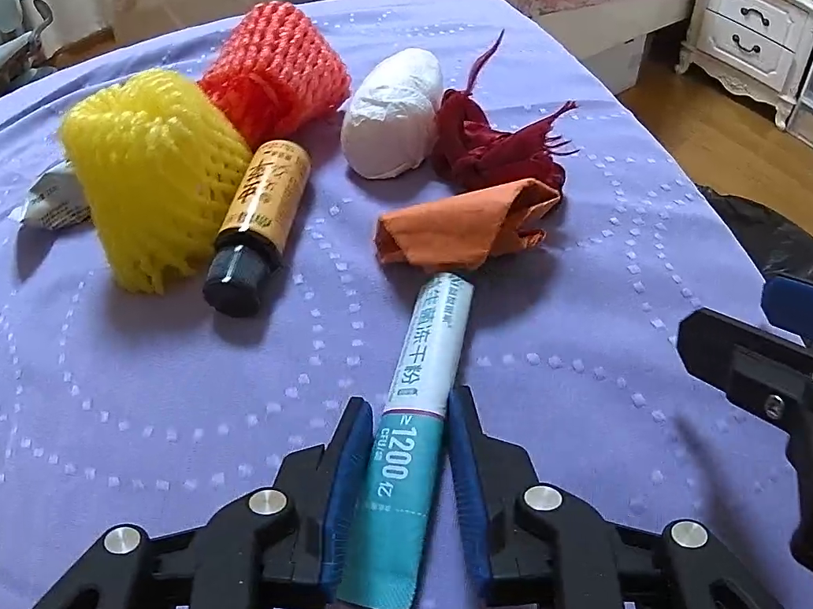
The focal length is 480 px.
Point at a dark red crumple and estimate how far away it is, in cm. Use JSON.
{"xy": [495, 148], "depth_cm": 16.8}
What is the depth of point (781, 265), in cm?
36.7
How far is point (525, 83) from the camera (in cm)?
24.5
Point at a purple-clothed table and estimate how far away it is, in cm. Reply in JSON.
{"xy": [7, 392], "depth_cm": 13.0}
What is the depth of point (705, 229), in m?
0.169
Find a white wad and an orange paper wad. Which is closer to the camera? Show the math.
White wad: at (395, 123), depth ≈ 17.6 cm
Orange paper wad: at (465, 230), depth ≈ 14.3 cm
Depths: 14.3 < 17.6
Closer to the camera: orange paper wad
